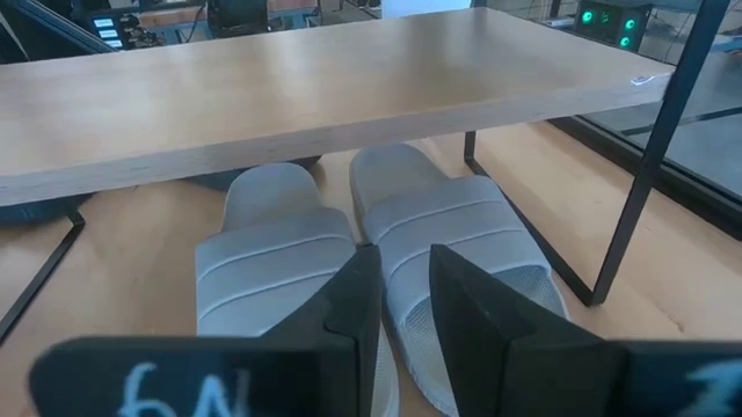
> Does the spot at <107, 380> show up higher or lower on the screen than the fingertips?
lower
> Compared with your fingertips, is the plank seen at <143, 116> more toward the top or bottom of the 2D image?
top
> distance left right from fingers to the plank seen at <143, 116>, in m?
left by 0.107
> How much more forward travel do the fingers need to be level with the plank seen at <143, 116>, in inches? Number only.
2.7
